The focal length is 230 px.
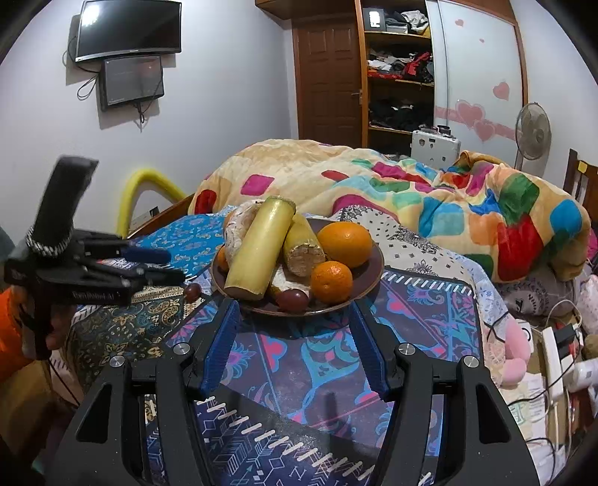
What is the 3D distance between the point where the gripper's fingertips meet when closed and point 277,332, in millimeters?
74

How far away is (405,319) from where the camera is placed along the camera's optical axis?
0.191m

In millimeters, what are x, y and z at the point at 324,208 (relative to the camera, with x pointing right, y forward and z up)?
(70, 496, 86)

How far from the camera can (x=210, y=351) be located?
76mm

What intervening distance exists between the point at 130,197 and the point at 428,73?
7.766ft

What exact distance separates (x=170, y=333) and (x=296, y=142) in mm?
935

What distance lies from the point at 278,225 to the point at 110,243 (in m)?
0.178

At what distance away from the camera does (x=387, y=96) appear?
1.727 metres

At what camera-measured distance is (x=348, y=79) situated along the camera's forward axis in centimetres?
200.8

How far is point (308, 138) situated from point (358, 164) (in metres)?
2.074

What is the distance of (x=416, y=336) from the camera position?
0.172m

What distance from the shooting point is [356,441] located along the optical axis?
105 mm

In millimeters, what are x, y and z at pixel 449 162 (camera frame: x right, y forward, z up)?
(1088, 1251, 590)

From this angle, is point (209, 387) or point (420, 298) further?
point (420, 298)

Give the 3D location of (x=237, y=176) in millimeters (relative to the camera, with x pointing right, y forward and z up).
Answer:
(-181, 721, 234)

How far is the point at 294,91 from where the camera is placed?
7.623 feet

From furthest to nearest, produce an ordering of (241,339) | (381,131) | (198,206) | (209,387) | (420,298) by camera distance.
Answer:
(381,131) > (198,206) > (420,298) > (241,339) > (209,387)

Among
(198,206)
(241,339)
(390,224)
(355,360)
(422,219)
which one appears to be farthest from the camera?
(198,206)

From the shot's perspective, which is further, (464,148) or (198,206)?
(464,148)

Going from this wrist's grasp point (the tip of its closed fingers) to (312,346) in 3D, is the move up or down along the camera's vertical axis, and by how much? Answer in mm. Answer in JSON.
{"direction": "down", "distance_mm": 44}

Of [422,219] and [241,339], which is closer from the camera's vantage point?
[241,339]

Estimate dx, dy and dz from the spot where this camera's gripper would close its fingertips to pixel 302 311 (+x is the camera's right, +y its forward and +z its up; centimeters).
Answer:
(0.7, 5.1, -1.5)

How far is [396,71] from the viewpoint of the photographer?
1.445 metres

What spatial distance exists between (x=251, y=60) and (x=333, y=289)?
2348mm

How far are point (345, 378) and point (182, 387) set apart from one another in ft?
0.429

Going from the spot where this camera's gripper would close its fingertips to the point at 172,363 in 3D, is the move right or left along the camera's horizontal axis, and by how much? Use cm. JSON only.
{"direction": "left", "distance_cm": 4.3}

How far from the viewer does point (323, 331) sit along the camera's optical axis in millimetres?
190
